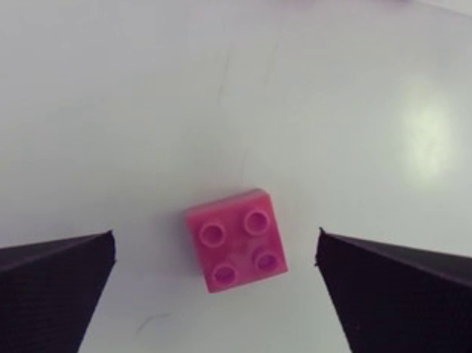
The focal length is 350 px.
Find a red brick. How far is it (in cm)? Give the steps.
Pixel: (237, 239)
Endpoints: (194, 252), (277, 229)
Size in the image = √((277 − 194)² + (252 − 229)²) = 86 px
Physical size ≈ 3.3 cm
Distance from the camera = focal length × physical size ÷ size in the image = 350 × 3.3 ÷ 86 = 13.4 cm
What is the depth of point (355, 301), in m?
0.089
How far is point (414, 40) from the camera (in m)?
0.144
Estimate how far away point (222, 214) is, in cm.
12.4
